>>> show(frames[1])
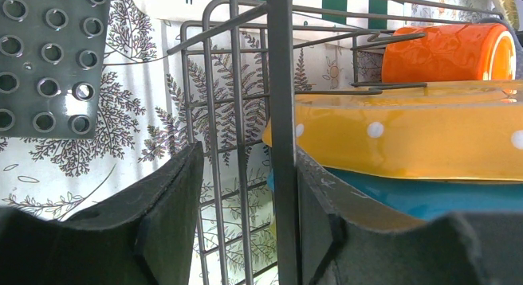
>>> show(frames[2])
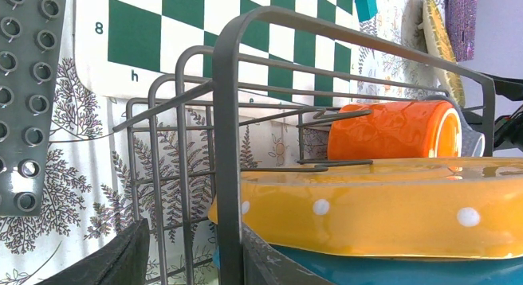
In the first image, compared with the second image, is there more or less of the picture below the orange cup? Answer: More.
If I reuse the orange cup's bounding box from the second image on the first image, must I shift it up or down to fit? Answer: Up.
